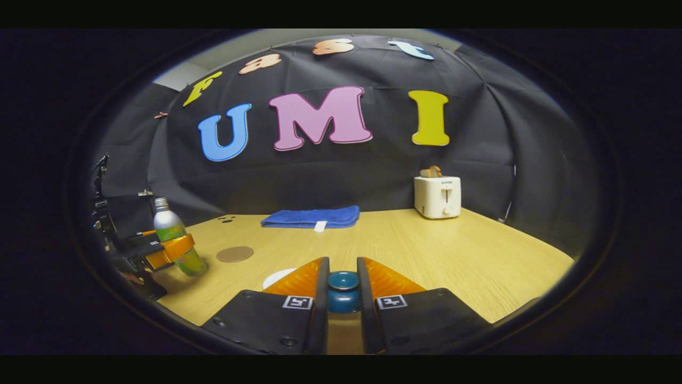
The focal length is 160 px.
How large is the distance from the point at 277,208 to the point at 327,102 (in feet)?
1.770

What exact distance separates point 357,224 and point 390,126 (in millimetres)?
418

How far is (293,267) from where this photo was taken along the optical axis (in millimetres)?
277

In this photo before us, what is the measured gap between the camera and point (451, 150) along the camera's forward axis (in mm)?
502

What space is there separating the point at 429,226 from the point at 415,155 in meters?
0.317

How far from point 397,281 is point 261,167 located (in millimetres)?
654

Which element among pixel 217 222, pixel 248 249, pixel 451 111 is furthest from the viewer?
pixel 217 222

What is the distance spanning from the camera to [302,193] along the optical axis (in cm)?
63.4

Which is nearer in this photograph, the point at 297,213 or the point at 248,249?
the point at 248,249

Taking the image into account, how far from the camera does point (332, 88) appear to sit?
17.24 inches

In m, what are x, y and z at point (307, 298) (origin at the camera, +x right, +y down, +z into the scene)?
(-0.018, 0.056, 0.070)

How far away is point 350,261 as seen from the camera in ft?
0.958

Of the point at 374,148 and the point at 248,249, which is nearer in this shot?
the point at 248,249

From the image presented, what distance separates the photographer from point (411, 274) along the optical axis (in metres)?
0.219

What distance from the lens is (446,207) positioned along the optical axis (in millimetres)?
419

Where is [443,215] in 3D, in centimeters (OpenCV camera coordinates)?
(32.1, 3.9, 43.1)

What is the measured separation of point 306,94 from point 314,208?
53.4cm

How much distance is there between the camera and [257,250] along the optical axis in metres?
0.341

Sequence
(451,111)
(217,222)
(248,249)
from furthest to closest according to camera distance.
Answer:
(217,222)
(451,111)
(248,249)

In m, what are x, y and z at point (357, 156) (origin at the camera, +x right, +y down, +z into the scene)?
(0.060, -0.199, 0.563)

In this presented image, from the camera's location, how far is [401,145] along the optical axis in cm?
53.1

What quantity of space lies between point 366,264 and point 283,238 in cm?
35.7

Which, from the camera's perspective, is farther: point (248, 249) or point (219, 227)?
point (219, 227)
